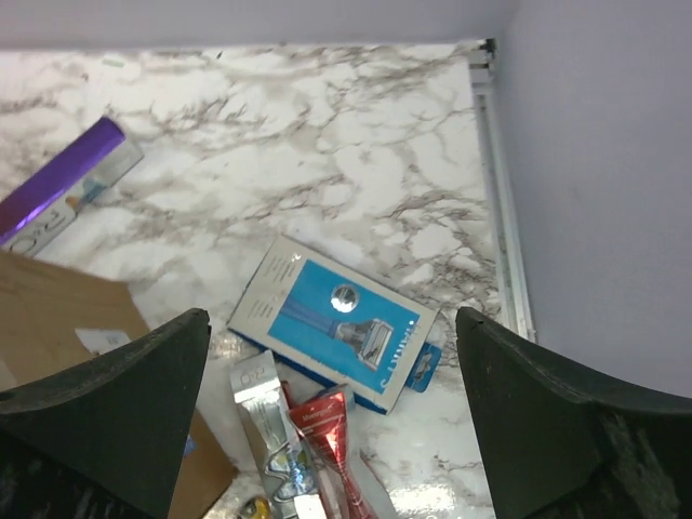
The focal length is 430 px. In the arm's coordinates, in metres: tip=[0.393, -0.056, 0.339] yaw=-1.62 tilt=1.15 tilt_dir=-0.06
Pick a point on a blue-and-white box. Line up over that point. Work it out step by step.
Blue-and-white box: pixel (340, 327)
Spot straight below the gripper: (337, 360)
Gap right in the image ≈ 0.002 m
Gap up in the image ≈ 0.033 m
Image right, in the arm's axes = (cos(yaw), sin(yaw)) = (cos(-1.62), sin(-1.62)) = (-0.049, -0.999)
Image up, in the arm's axes = (-sin(yaw), cos(yaw)) = (0.999, -0.049)
Move = gap right × image right + gap up × image up = 0.002 × (-0.049, -0.999) + 0.033 × (0.999, -0.049) = (0.033, -0.004) m
New position = tip + move = (0.393, -0.056) + (0.033, -0.004) = (0.426, -0.060) m
Length of the move = √(0.033² + (-0.004)²) = 0.033 m
Already lined up (within 0.02 m)? 0.033 ≥ 0.02, so no
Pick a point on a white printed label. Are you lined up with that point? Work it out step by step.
White printed label: pixel (100, 341)
Spot straight below the gripper: (337, 360)
Gap right in the image ≈ -0.200 m
Gap up in the image ≈ 0.012 m
Image right, in the arm's axes = (cos(yaw), sin(yaw)) = (cos(-1.62), sin(-1.62)) = (-0.049, -0.999)
Image up, in the arm's axes = (-sin(yaw), cos(yaw)) = (0.999, -0.049)
Move = gap right × image right + gap up × image up = -0.200 × (-0.049, -0.999) + 0.012 × (0.999, -0.049) = (0.022, 0.199) m
New position = tip + move = (0.393, -0.056) + (0.022, 0.199) = (0.415, 0.143) m
Length of the move = √(0.022² + 0.199²) = 0.200 m
Lined up (within 0.02 m)? 0.200 ≥ 0.02, so no
